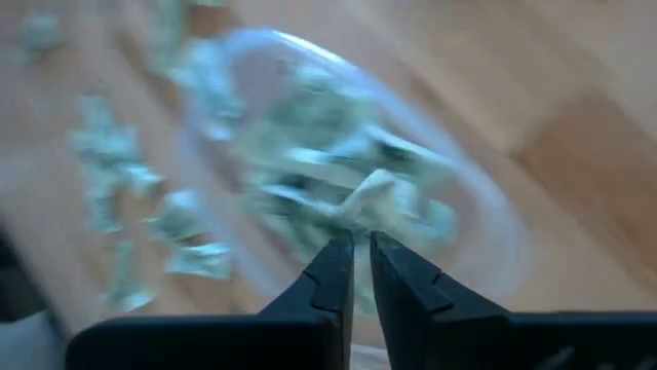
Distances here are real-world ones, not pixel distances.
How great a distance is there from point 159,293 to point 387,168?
22.7cm

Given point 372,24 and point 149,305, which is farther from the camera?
point 149,305

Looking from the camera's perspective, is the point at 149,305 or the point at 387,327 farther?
the point at 149,305

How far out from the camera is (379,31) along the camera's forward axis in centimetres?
15.4

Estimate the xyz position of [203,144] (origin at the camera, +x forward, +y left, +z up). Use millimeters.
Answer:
(220, 87, 28)

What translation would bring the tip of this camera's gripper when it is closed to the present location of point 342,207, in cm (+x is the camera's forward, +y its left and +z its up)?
(5.5, 0.7, 0.8)

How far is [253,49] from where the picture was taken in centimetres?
18.9

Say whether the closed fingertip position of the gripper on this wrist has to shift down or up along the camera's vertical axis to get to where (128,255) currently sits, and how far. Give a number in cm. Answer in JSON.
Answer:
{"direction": "down", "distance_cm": 4.1}

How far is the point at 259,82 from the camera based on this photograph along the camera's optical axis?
19.0cm

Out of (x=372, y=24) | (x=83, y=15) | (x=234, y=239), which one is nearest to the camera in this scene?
(x=372, y=24)

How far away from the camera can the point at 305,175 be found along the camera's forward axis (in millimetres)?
177

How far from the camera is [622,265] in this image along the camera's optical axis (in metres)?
0.126

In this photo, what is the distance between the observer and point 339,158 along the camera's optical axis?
0.168 metres

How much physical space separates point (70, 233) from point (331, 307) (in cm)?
38.0

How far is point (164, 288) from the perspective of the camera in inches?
10.63

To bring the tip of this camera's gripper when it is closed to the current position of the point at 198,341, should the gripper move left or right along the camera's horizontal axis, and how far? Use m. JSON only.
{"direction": "left", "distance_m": 0.025}

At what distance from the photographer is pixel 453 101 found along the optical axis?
5.68 inches

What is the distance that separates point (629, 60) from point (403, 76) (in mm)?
81

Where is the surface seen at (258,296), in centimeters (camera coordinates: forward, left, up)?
(22.1, 5.1, -7.3)

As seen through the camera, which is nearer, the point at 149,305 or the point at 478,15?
the point at 478,15

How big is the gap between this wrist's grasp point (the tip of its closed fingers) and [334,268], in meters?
0.034

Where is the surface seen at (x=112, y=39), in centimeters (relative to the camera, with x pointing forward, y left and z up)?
(24.8, 16.8, 11.0)

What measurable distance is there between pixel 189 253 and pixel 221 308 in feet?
0.152

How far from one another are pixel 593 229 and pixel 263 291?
0.180 metres

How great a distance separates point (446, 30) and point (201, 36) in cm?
14.8

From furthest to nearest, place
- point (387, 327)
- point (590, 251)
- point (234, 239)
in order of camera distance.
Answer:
point (234, 239) > point (590, 251) > point (387, 327)

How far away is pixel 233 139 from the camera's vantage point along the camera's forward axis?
206 millimetres
